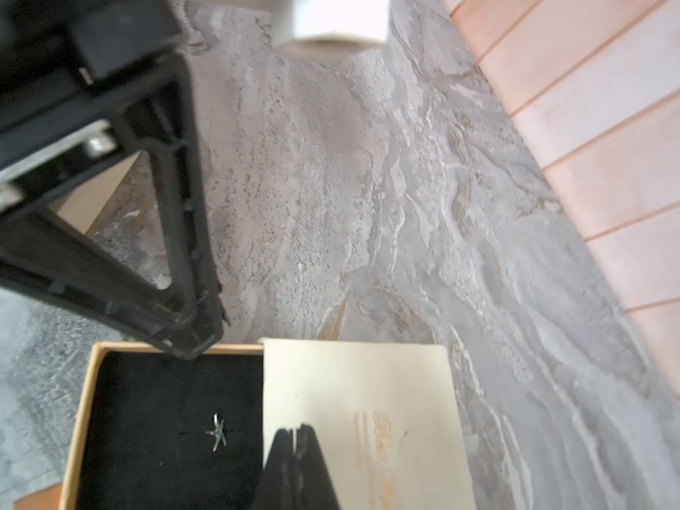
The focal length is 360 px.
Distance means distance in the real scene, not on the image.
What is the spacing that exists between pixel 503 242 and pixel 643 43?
20.0 centimetres

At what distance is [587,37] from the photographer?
1.143 ft

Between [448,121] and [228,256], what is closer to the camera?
[228,256]

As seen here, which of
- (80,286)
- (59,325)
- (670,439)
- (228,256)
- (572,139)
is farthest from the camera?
(572,139)

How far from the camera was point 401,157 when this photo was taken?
272mm

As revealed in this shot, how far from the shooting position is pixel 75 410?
12.6cm

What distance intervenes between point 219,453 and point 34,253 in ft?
0.295

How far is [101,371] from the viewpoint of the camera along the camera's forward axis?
113 mm

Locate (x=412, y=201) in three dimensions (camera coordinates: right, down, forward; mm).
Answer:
(49, -36, 260)

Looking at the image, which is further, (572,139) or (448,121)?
(572,139)

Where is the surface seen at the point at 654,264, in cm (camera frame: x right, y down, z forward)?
(27.9, 0.7, 35.8)

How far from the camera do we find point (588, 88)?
0.358 m

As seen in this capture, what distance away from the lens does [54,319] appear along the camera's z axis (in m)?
0.132

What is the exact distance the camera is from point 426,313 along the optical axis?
230mm

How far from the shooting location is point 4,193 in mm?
59

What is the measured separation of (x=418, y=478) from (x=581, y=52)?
0.381 m

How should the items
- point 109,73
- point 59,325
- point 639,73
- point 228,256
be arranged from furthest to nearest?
1. point 639,73
2. point 228,256
3. point 59,325
4. point 109,73

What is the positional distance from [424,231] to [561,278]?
13.9 centimetres

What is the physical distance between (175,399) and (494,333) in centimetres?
20.7

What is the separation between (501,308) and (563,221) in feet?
0.456

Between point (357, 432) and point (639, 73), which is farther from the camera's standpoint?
point (639, 73)

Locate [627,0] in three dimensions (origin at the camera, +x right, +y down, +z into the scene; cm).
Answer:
(23.7, -19.9, 32.5)

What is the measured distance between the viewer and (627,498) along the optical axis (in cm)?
25.9
